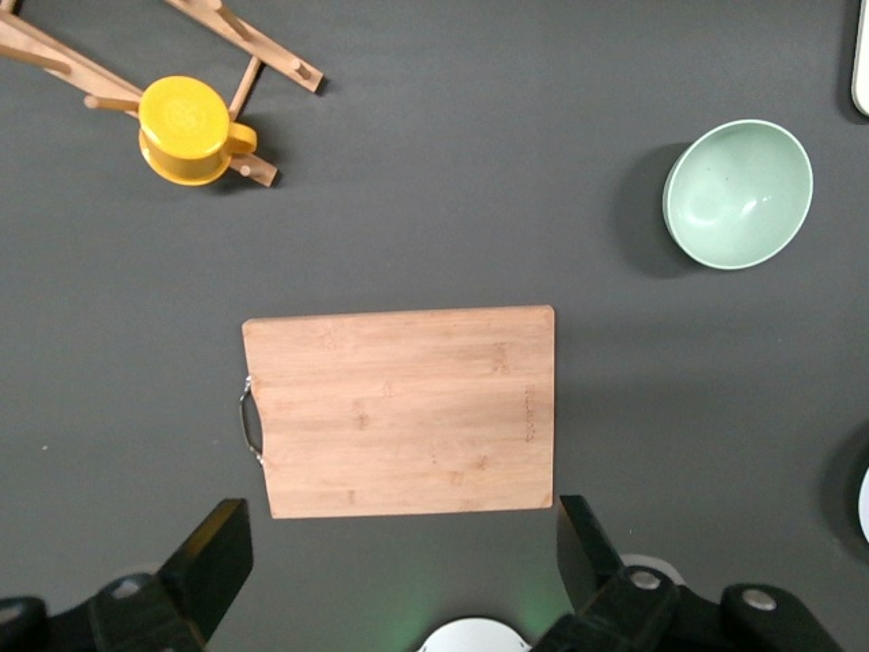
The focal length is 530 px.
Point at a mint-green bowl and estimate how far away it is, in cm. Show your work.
Pixel: (737, 190)
Edge pixels: (691, 145), (788, 242)
Size in pixels = sqrt((788 - 691)**2 + (242 - 145)**2) = 137 px
True size ~ 13.2 cm
Depth = focal length * true size / size in pixels = 530 * 13.2 / 137 = 51.1 cm
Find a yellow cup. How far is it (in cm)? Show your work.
Pixel: (188, 135)
Edge pixels: (145, 90), (223, 171)
Size in pixels = sqrt((223 - 145)**2 + (171 - 90)**2) = 112 px
True size ~ 9.0 cm
Depth = focal length * true size / size in pixels = 530 * 9.0 / 112 = 42.6 cm
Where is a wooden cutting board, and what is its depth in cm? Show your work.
Pixel: (397, 413)
Edge pixels: (261, 419), (552, 406)
Size in pixels = sqrt((552 - 261)**2 + (419 - 406)**2) = 291 px
True size ~ 32.4 cm
Depth = focal length * true size / size in pixels = 530 * 32.4 / 291 = 59.0 cm
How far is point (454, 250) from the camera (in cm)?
54.9
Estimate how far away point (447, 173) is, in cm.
53.0
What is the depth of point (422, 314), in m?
0.555
